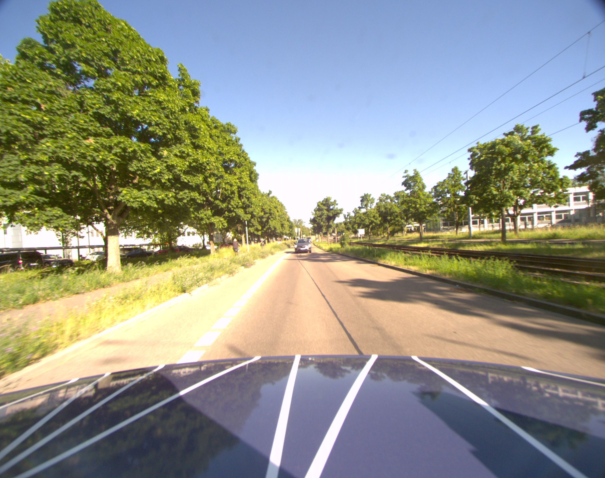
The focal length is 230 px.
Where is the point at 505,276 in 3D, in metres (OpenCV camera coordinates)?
(5.49, 1.02, 6.22)

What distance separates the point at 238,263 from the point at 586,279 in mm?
13905

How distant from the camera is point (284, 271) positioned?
12.1 metres

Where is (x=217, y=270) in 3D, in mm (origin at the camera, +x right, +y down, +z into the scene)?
(-3708, 1383, 9833)

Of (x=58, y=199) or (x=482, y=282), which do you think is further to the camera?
(x=58, y=199)

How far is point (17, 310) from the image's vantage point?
550 centimetres

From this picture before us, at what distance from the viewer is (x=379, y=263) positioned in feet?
40.3

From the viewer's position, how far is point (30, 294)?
6039 millimetres

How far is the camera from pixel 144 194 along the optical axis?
357 inches

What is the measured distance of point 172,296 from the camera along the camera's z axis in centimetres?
667

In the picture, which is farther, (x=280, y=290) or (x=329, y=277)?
(x=329, y=277)

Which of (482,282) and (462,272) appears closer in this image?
(482,282)

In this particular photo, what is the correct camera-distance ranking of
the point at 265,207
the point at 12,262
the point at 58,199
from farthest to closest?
the point at 265,207 > the point at 12,262 > the point at 58,199

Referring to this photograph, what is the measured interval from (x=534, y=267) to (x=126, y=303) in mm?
15618

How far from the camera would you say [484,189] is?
61.5ft

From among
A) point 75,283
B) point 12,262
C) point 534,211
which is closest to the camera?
point 75,283

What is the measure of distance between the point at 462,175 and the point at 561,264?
35590 mm

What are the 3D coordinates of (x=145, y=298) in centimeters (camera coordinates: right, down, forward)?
(-409, 154, 580)

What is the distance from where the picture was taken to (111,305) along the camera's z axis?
513 cm

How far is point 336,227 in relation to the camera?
111 feet

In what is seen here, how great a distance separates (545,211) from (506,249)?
2588 inches

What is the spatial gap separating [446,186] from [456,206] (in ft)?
15.9

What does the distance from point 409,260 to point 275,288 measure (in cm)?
731
